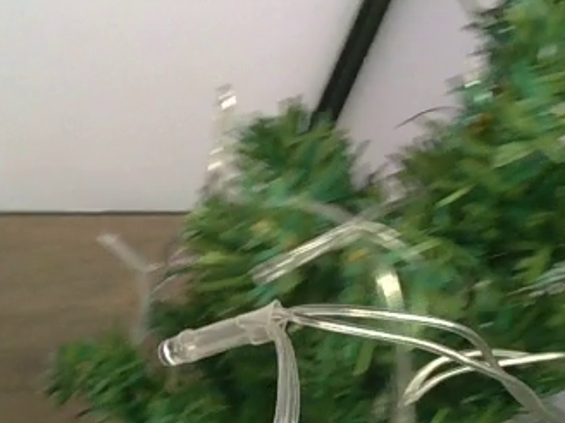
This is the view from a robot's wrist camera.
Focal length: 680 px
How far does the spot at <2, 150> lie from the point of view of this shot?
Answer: It's 73.1 centimeters away.
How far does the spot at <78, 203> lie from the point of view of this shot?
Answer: It's 83.1 centimeters away.
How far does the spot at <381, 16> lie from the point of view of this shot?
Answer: It's 95.5 centimeters away.
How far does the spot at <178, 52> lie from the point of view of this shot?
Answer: It's 81.2 centimeters away.
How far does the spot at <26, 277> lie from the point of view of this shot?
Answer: It's 64.3 centimeters away.
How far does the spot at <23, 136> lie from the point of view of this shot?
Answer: It's 74.0 centimeters away.
